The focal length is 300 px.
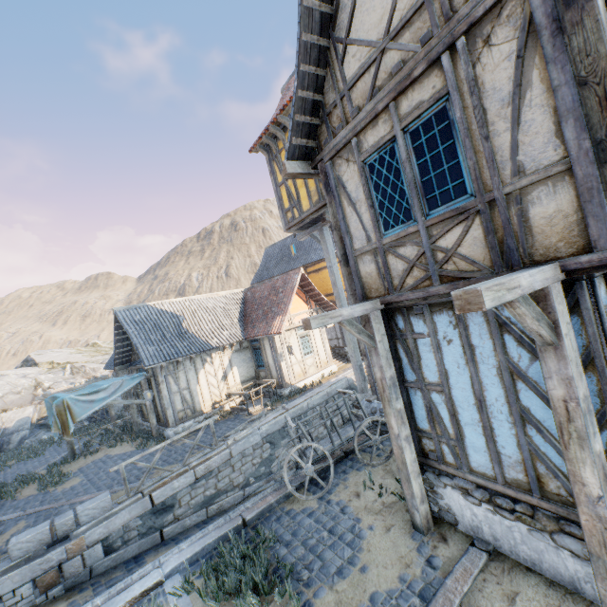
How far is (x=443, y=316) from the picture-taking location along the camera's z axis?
4.64 m

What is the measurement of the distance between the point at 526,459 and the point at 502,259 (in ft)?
8.76

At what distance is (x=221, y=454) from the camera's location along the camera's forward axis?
35.0 ft

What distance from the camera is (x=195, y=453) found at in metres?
11.2

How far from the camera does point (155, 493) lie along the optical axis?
903cm

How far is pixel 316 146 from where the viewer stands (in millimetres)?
6055

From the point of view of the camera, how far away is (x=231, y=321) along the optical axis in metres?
17.8

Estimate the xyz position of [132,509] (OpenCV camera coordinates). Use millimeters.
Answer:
(-4834, 5825, 8570)

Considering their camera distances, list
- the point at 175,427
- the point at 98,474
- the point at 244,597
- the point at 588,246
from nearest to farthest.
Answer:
the point at 588,246, the point at 244,597, the point at 98,474, the point at 175,427

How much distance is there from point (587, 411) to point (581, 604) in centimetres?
269

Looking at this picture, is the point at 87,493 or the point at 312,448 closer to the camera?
the point at 312,448

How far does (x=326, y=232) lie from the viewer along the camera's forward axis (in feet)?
33.1

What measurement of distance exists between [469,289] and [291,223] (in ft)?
26.6

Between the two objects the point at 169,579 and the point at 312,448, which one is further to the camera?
the point at 312,448

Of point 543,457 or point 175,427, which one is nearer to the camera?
point 543,457

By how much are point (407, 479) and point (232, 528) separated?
152 inches

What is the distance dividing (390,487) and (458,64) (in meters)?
7.51

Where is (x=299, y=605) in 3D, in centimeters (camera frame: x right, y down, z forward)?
(-6, 443, 445)

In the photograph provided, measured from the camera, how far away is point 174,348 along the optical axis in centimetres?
1438

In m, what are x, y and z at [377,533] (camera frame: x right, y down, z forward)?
(1.35, 4.16, 5.49)

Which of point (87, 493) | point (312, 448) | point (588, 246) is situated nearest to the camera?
point (588, 246)

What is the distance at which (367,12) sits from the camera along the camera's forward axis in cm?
449

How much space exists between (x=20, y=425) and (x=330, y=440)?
2287cm
